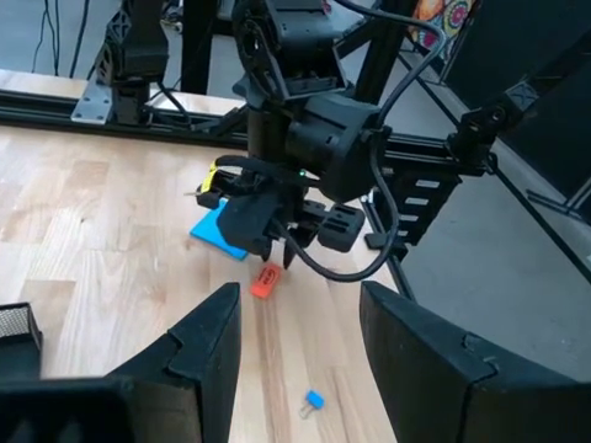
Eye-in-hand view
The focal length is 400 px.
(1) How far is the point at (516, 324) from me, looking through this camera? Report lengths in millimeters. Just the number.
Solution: 1705
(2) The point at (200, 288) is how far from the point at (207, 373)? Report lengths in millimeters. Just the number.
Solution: 382
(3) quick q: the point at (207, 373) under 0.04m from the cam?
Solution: no
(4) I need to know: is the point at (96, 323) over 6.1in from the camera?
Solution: yes
